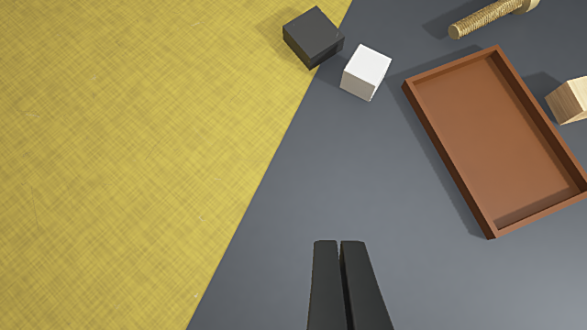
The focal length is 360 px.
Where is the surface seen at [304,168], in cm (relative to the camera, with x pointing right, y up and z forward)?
(1.0, -0.3, 32.9)

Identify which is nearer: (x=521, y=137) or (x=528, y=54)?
(x=521, y=137)

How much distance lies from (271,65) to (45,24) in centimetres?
24.2

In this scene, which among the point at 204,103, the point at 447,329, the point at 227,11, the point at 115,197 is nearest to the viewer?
the point at 447,329

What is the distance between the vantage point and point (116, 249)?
30.9cm

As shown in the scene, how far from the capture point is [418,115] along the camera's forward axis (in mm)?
340

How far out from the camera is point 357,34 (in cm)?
37.2

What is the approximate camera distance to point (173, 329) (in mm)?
290

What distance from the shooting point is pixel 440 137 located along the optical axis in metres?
0.32

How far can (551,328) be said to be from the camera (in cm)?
28.8

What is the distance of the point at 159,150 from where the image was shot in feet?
1.10

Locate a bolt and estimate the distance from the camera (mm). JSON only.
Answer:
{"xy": [489, 16], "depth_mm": 354}

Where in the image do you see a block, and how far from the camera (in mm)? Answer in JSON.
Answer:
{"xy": [313, 38], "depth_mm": 346}

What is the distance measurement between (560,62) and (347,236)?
0.912ft

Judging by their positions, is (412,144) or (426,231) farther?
(412,144)

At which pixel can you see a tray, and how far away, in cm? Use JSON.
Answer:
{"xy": [495, 141], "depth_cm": 33.3}

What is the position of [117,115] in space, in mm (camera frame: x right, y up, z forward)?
(-167, 47, 346)

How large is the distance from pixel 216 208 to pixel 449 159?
0.21m

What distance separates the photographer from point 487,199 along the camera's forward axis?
0.32 meters

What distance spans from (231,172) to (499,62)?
27.7 cm
